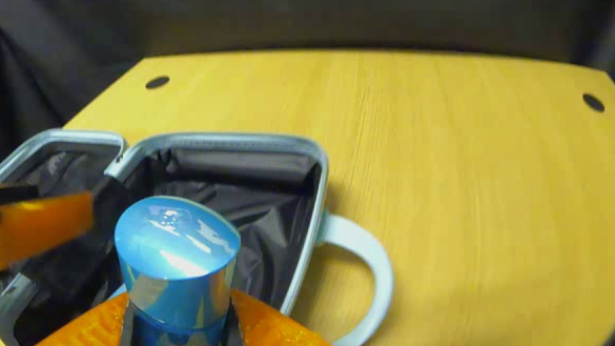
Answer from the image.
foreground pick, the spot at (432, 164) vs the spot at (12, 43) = the spot at (432, 164)
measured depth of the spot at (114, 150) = 411 mm
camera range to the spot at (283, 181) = 364 mm
